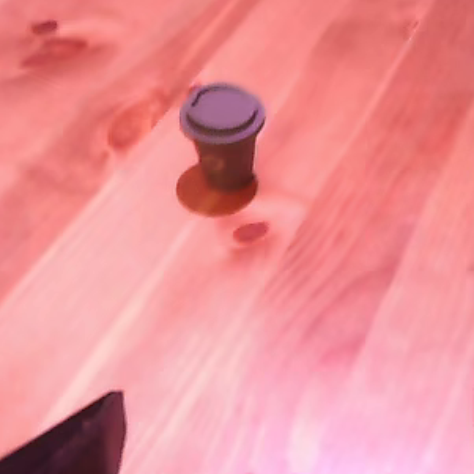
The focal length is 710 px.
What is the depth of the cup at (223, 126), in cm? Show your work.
Physical size: about 4.6 cm
Edge pixels: (223, 84), (223, 189)
Size in the image = 189 - 84 = 105 px
Depth = focal length * physical size / size in the image = 710 * 4.6 / 105 = 31.1 cm
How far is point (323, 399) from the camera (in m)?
0.26
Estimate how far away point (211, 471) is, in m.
0.24
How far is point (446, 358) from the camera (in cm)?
26.7
